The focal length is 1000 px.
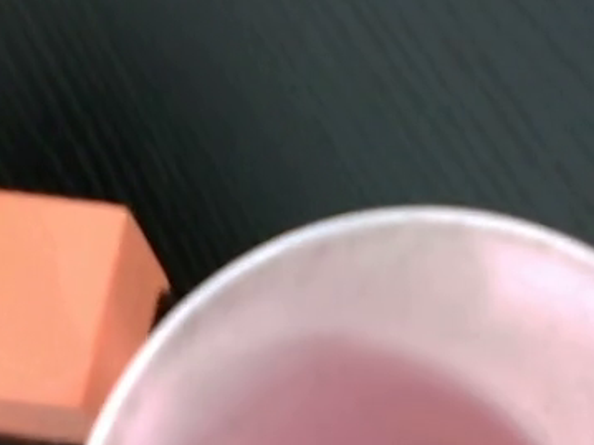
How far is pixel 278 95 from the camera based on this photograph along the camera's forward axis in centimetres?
22.6

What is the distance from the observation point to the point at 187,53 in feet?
0.761

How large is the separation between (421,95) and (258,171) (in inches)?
1.58

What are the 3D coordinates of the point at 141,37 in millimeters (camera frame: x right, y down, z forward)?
(-36, -43, 235)

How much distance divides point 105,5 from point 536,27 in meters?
0.100

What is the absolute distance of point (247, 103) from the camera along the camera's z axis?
0.741 ft

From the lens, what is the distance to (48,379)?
16.6cm

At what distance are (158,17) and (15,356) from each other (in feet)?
0.325

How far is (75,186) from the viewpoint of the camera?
0.221 meters

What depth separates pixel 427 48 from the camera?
0.228 metres

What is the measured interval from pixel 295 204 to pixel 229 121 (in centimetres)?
2.5

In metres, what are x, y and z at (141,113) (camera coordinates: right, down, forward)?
(-0.035, -0.025, 0.227)

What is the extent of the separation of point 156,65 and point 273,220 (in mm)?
48

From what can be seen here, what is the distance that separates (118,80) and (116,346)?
2.96 inches

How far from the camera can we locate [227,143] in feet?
0.729

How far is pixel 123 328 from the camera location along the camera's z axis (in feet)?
0.598

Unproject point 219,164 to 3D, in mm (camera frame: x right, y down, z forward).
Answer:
(-17, -13, 220)

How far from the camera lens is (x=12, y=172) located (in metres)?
0.223
